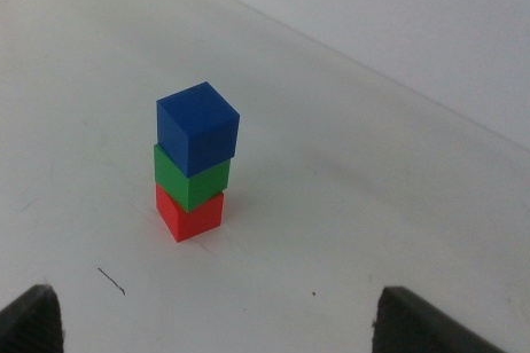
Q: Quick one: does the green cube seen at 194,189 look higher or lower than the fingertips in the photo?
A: Higher
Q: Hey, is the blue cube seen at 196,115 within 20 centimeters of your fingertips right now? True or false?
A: False
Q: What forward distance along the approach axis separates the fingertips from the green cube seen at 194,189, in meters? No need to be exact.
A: 0.32 meters
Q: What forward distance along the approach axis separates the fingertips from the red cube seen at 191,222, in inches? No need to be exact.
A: 14 inches
